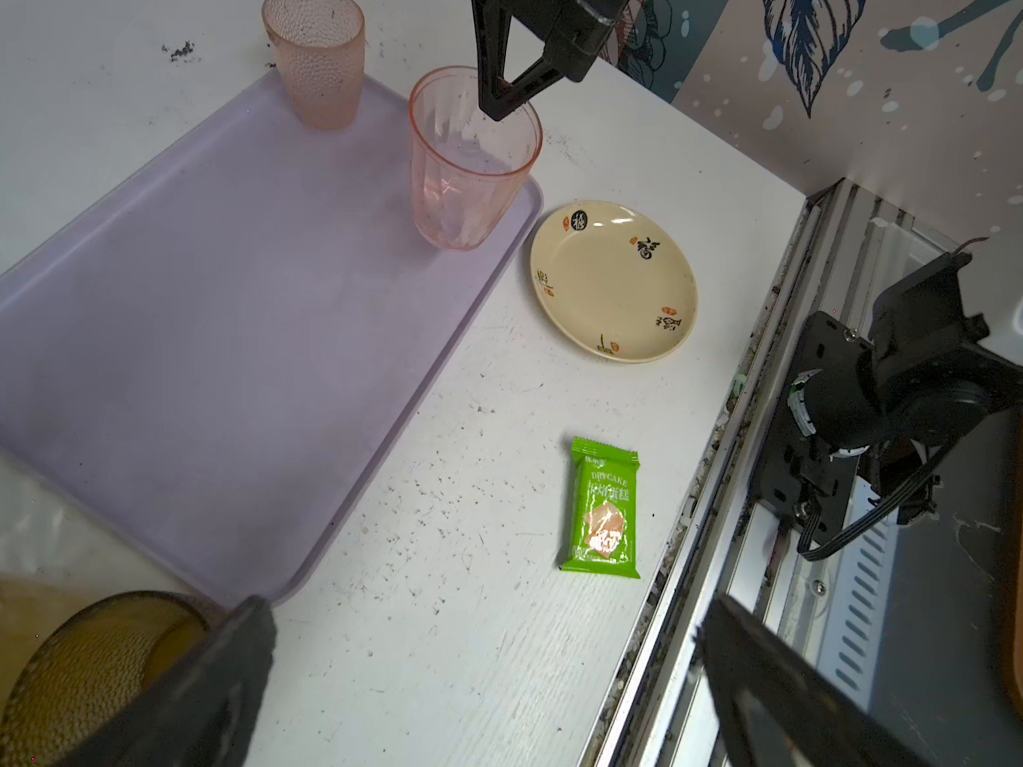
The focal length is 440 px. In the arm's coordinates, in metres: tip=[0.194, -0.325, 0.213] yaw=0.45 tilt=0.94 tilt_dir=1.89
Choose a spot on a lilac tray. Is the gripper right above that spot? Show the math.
Lilac tray: at (202, 358)
Going straight down, the gripper lands at: (422, 605)
Error right in the picture ≈ -0.158 m
Error up in the picture ≈ 0.141 m
Picture right, in the arm's axes = (cos(yaw), sin(yaw)) = (cos(0.45), sin(0.45)) = (0.900, 0.435)
Picture up, in the arm's axes = (-sin(yaw), cos(yaw)) = (-0.435, 0.900)
Move = error right × picture right + error up × picture up = -0.158 × (0.900, 0.435) + 0.141 × (-0.435, 0.900) = (-0.204, 0.058) m
Goal = tip + move = (0.194, -0.325) + (-0.204, 0.058) = (-0.010, -0.267) m
Length of the move = √((-0.204)² + 0.058²) = 0.212 m
Lined up (within 0.02 m)? 0.212 ≥ 0.02, so no
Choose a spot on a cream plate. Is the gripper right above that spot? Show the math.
Cream plate: at (614, 278)
Going straight down, the gripper lands at: (422, 605)
Error right in the picture ≈ 0.155 m
Error up in the picture ≈ 0.242 m
Picture right, in the arm's axes = (cos(yaw), sin(yaw)) = (cos(0.45), sin(0.45)) = (0.900, 0.435)
Picture up, in the arm's axes = (-sin(yaw), cos(yaw)) = (-0.435, 0.900)
Move = error right × picture right + error up × picture up = 0.155 × (0.900, 0.435) + 0.242 × (-0.435, 0.900) = (0.034, 0.285) m
Goal = tip + move = (0.194, -0.325) + (0.034, 0.285) = (0.228, -0.040) m
Length of the move = √(0.034² + 0.285²) = 0.287 m
Lined up (within 0.02 m)? 0.287 ≥ 0.02, so no
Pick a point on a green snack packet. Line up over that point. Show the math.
Green snack packet: at (601, 549)
Going straight down, the gripper lands at: (422, 605)
Error right in the picture ≈ 0.115 m
Error up in the picture ≈ 0.030 m
Picture right, in the arm's axes = (cos(yaw), sin(yaw)) = (cos(0.45), sin(0.45)) = (0.900, 0.435)
Picture up, in the arm's axes = (-sin(yaw), cos(yaw)) = (-0.435, 0.900)
Move = error right × picture right + error up × picture up = 0.115 × (0.900, 0.435) + 0.030 × (-0.435, 0.900) = (0.090, 0.077) m
Goal = tip + move = (0.194, -0.325) + (0.090, 0.077) = (0.284, -0.248) m
Length of the move = √(0.090² + 0.077²) = 0.118 m
Already lined up (within 0.02 m)? 0.118 ≥ 0.02, so no
